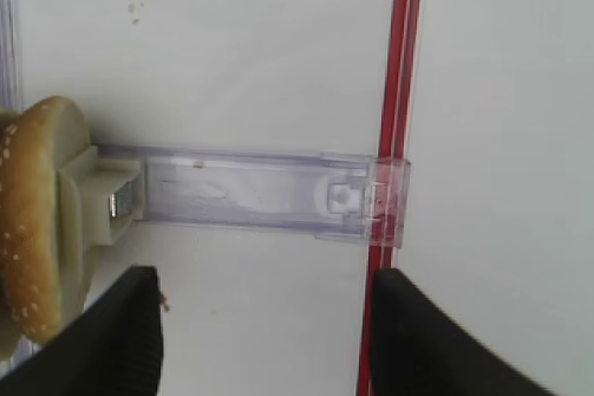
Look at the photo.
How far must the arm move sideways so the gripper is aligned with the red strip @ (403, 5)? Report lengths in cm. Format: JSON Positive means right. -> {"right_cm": 5.4}
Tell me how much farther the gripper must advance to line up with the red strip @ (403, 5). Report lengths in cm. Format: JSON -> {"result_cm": 13.2}
